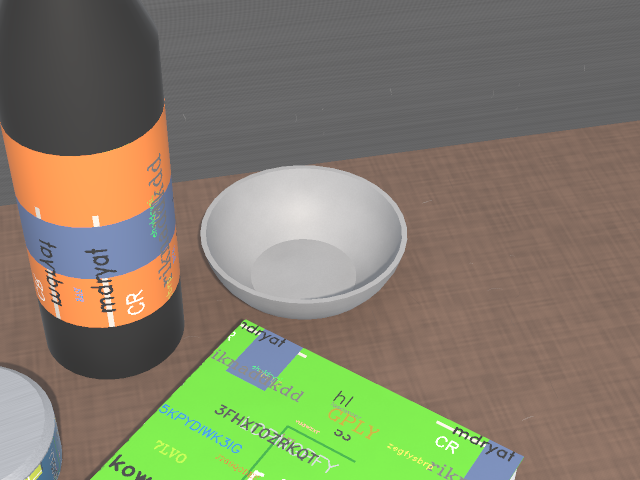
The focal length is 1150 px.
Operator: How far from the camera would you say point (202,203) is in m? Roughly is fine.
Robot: Around 0.71 m.
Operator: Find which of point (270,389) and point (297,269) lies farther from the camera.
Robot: Point (297,269), by depth.
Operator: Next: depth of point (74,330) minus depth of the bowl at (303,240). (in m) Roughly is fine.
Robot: Looks like -0.10 m.
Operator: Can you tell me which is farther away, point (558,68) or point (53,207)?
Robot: Point (558,68) is deeper.
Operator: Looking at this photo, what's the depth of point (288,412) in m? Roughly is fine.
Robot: That's 0.56 m.
